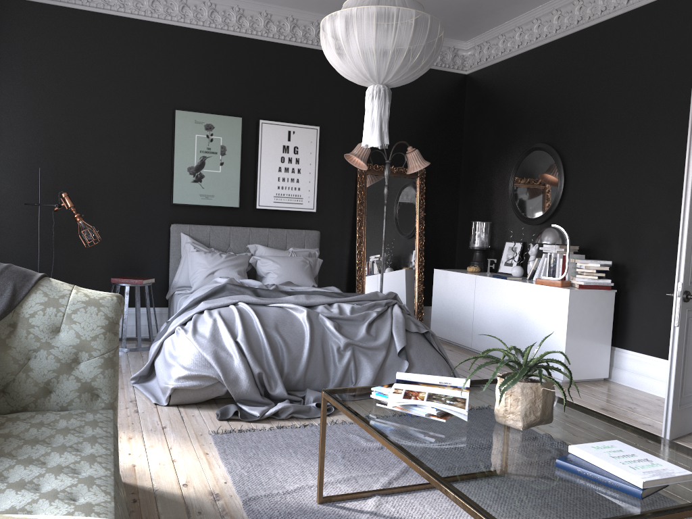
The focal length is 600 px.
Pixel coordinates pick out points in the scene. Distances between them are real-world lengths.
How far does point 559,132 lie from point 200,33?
4179 mm

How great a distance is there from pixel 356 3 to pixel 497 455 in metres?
2.69

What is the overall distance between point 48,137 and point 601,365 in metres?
6.07

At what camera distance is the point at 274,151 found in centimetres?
722

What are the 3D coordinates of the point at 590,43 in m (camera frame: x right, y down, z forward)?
(2.50, -2.33, 6.13)

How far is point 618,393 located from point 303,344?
2856 mm

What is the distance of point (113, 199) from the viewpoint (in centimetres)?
664

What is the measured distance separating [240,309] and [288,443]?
4.59ft

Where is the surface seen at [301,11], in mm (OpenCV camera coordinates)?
(-528, -3103, 7142)

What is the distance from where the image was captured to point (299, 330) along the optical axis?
4.71m

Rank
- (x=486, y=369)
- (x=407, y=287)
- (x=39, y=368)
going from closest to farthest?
(x=39, y=368), (x=486, y=369), (x=407, y=287)

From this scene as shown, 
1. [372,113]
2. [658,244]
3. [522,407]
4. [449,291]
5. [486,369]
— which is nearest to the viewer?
[522,407]

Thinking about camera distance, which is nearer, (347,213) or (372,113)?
(372,113)

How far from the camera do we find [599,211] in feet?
19.6

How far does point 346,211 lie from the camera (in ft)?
25.2

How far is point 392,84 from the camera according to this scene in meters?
3.76

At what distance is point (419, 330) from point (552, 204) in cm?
247

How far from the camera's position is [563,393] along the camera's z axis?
7.54ft

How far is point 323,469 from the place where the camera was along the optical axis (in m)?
2.87

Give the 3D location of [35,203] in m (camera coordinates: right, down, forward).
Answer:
(-3.29, -0.73, 6.35)

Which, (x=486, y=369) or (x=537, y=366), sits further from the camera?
(x=486, y=369)

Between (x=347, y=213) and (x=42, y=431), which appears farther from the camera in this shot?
(x=347, y=213)

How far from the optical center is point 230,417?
13.3 feet
